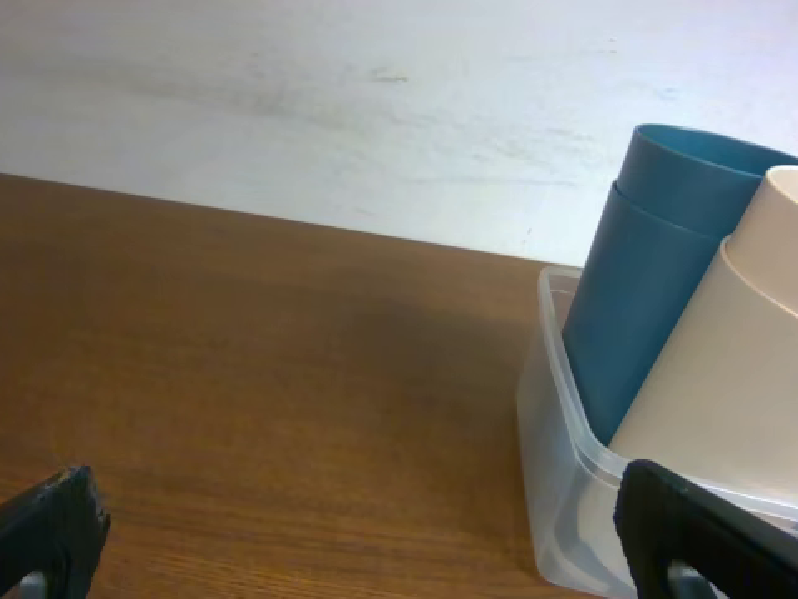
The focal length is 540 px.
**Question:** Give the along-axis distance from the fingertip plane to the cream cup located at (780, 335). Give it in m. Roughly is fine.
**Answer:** Approx. 0.09 metres.

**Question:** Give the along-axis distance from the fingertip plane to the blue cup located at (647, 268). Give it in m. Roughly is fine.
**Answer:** Approx. 0.16 metres.

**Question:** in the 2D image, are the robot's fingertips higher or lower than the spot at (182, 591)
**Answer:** Higher.

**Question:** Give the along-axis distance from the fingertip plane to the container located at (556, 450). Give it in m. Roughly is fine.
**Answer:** Approx. 0.14 metres.

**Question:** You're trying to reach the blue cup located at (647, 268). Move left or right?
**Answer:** Right.

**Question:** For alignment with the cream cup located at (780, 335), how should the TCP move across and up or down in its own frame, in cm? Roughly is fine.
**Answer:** Right 15 centimetres; down 2 centimetres.

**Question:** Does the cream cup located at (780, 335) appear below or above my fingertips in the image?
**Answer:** Above.

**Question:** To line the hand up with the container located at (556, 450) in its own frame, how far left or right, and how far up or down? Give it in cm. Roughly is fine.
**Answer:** Right 9 centimetres; down 11 centimetres.

